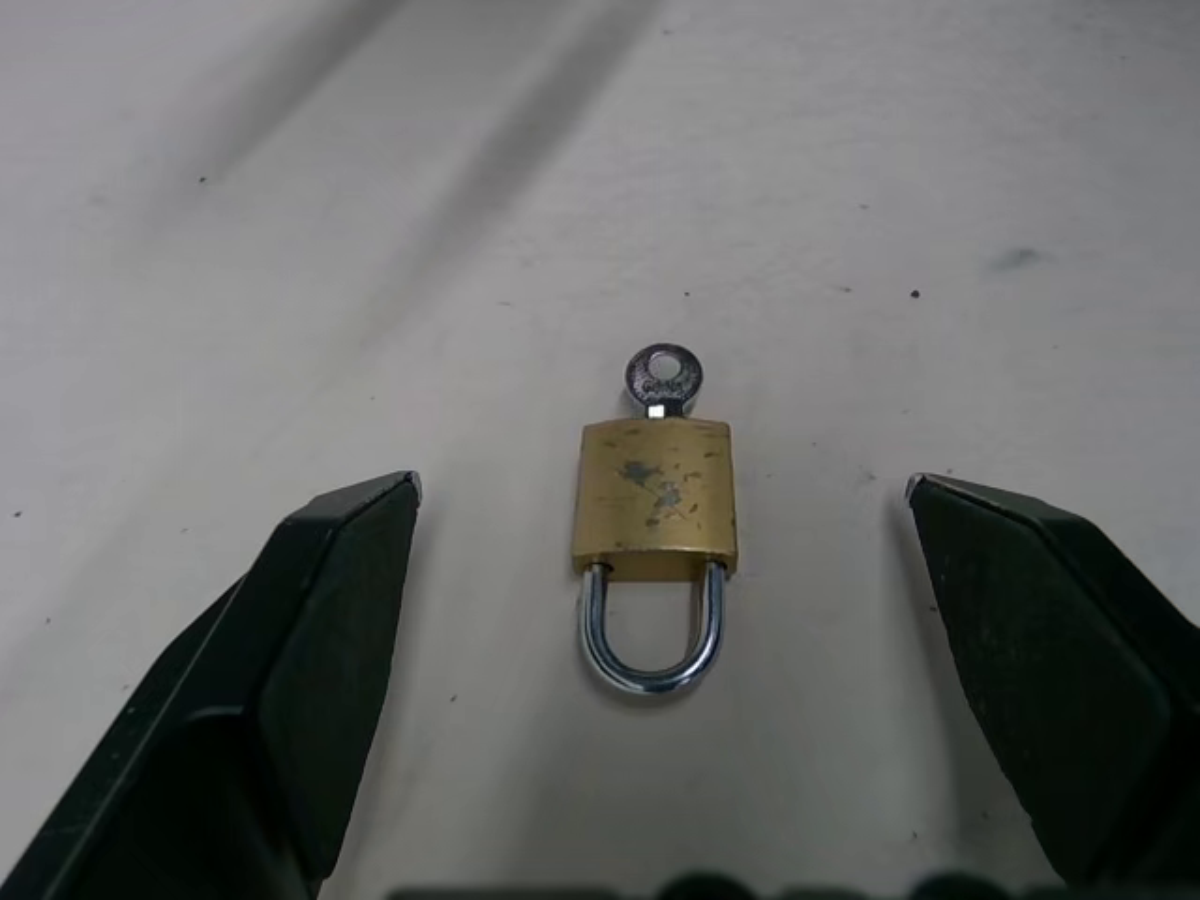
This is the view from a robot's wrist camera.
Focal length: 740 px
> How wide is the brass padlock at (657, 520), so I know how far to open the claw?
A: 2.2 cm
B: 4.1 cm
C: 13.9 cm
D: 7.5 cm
A
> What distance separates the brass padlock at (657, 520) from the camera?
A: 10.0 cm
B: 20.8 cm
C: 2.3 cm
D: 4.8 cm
A
